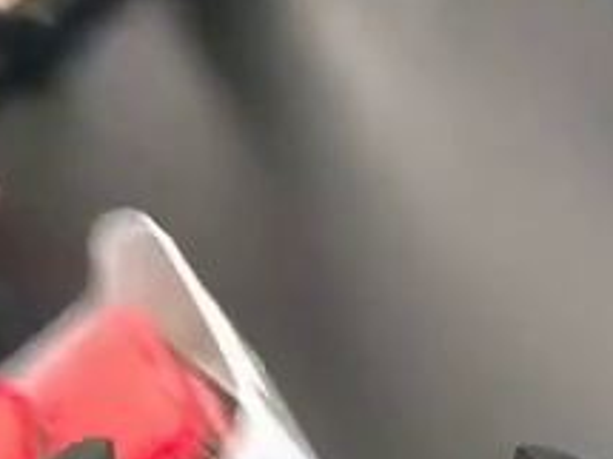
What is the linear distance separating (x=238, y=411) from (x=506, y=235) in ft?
0.45

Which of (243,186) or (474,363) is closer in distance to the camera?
(474,363)

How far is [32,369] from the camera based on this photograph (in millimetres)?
378

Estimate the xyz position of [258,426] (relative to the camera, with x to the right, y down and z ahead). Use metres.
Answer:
(-0.015, 0.058, 0.268)

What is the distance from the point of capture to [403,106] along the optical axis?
17.76 inches

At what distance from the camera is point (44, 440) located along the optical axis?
0.986 ft

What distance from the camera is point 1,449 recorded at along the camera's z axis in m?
0.30

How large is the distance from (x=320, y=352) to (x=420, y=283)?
4.9 cm

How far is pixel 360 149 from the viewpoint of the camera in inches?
17.59

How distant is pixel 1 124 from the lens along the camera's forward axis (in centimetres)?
64.6

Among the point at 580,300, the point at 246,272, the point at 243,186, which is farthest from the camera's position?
the point at 243,186

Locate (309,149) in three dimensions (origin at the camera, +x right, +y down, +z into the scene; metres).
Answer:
(0.000, -0.038, 0.464)

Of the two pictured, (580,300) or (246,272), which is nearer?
(580,300)

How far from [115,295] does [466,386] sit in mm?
139

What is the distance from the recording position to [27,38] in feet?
2.17

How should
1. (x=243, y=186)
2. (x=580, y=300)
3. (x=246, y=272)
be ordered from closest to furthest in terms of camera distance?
(x=580, y=300), (x=246, y=272), (x=243, y=186)

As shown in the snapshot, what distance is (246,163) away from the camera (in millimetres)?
482

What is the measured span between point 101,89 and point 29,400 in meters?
0.33

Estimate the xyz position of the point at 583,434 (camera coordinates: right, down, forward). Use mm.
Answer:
(90, 68, 306)

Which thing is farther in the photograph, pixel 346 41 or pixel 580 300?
pixel 346 41

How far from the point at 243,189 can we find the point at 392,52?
3.99 inches

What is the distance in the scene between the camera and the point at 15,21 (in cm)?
65.2

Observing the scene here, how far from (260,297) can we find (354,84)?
5.06 inches
